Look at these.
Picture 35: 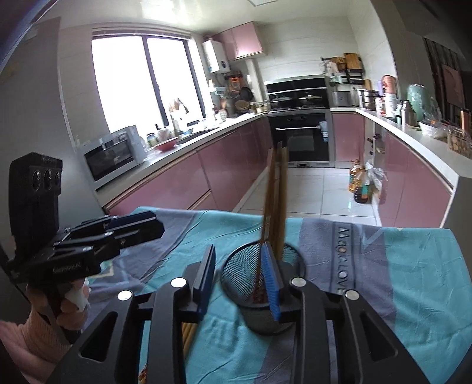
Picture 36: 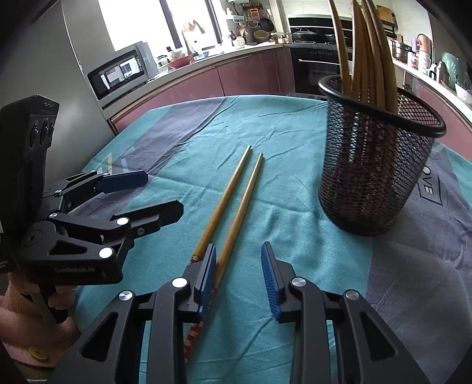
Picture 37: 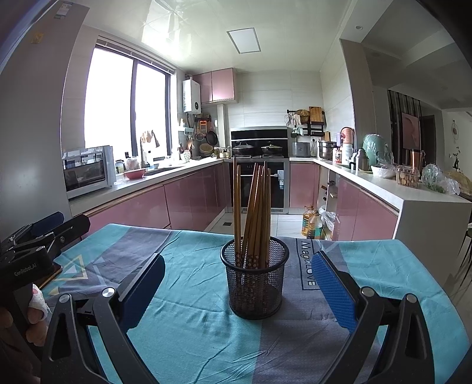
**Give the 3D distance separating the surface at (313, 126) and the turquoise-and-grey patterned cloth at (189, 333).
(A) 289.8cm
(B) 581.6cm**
(A)

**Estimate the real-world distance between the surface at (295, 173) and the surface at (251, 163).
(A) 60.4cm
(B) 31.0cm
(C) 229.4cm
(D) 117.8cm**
(A)

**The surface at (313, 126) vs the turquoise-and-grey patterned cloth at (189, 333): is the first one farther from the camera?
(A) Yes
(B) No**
(A)

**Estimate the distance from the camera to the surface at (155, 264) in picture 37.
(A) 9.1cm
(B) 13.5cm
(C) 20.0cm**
(A)

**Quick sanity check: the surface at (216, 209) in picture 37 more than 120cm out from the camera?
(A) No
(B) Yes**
(B)

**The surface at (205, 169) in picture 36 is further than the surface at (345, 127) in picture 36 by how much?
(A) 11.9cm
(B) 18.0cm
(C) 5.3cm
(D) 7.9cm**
(A)

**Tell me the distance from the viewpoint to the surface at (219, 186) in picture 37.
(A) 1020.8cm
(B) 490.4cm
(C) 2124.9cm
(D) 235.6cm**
(D)

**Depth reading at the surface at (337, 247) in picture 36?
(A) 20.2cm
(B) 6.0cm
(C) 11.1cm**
(C)

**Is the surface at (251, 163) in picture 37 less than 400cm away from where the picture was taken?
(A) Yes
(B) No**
(A)

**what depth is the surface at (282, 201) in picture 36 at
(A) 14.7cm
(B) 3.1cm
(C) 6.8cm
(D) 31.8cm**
(A)

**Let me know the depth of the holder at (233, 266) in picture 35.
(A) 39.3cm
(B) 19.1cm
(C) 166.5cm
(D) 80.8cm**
(B)

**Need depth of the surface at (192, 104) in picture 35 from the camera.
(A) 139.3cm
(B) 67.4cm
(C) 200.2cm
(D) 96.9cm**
(C)

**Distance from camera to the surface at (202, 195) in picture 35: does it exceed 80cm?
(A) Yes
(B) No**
(A)

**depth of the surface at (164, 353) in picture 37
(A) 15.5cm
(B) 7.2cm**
(A)

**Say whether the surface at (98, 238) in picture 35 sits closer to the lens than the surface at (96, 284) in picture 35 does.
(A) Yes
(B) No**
(A)

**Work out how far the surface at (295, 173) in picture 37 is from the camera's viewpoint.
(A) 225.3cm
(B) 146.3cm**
(A)

